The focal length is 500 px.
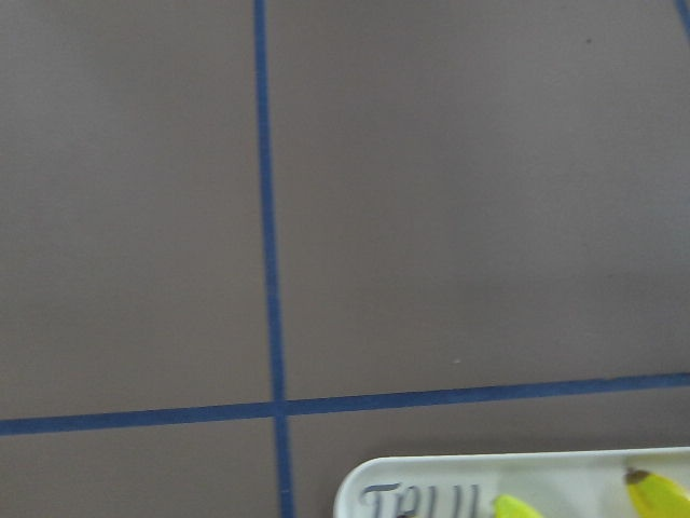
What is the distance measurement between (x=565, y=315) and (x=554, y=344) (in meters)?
0.024

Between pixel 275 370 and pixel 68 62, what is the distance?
0.326 meters

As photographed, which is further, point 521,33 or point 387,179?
point 521,33

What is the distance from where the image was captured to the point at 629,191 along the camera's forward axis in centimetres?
39.4

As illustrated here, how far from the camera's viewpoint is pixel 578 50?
431 millimetres

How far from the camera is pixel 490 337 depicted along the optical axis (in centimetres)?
36.5

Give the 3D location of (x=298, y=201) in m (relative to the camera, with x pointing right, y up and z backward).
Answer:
(-0.038, 0.048, -0.397)

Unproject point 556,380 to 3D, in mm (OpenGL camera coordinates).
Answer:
(150, -84, -355)

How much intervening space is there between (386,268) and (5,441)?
29.8cm

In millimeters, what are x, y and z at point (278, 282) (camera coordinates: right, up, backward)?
(-51, -15, -379)

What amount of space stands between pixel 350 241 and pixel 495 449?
7.08 inches

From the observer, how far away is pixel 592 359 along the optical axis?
0.359 m

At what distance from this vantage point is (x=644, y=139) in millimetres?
406

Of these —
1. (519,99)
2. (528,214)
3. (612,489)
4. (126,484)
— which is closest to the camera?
(612,489)

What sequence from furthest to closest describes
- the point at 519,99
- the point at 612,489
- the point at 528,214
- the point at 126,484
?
1. the point at 519,99
2. the point at 528,214
3. the point at 126,484
4. the point at 612,489

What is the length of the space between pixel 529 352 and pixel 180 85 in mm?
354

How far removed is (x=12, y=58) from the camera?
0.438 metres

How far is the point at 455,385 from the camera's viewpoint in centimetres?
35.6

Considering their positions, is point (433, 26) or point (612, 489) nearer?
point (612, 489)

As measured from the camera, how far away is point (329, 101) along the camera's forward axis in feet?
1.381

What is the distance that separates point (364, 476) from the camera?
31.9cm

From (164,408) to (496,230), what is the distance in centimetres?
27.8
